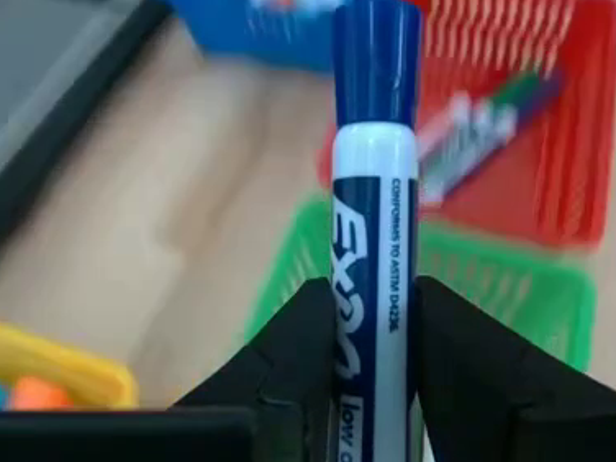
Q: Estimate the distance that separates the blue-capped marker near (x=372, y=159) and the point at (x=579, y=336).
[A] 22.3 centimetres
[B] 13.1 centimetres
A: B
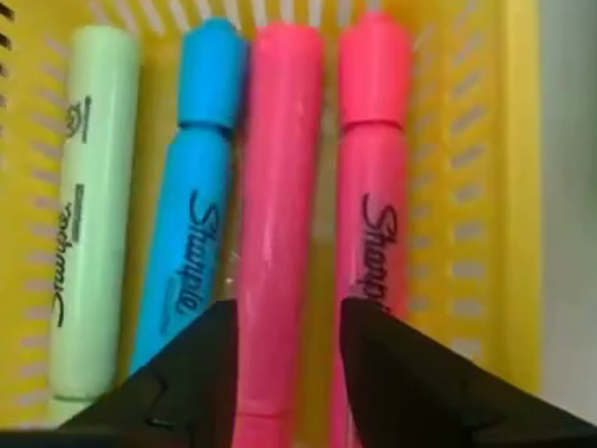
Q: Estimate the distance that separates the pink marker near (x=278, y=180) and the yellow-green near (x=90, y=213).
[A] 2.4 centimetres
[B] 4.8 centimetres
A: B
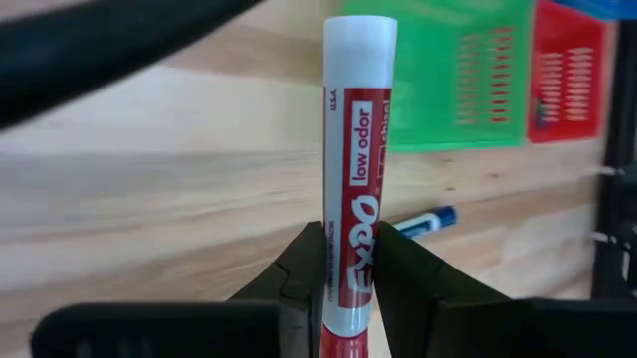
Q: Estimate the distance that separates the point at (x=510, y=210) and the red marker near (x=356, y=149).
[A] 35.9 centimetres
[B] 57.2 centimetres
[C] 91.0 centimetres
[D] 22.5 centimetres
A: A
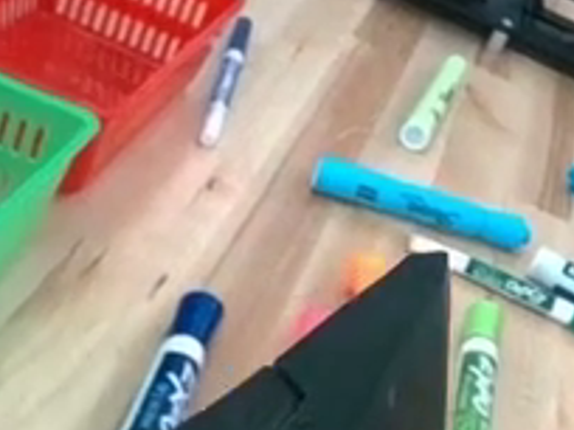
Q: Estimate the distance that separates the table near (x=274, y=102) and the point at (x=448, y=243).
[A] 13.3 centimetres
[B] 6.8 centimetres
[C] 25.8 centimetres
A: A
